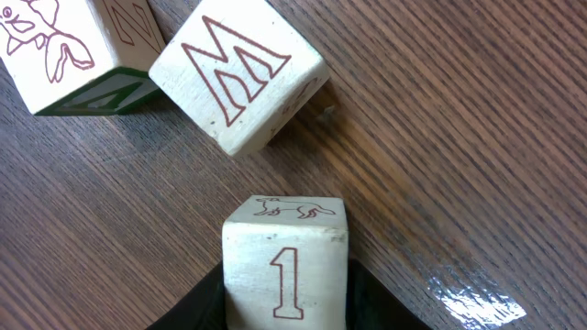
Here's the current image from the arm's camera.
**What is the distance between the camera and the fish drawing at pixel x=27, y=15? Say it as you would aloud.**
Seven centimetres.

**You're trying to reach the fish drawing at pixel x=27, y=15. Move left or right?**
Left.

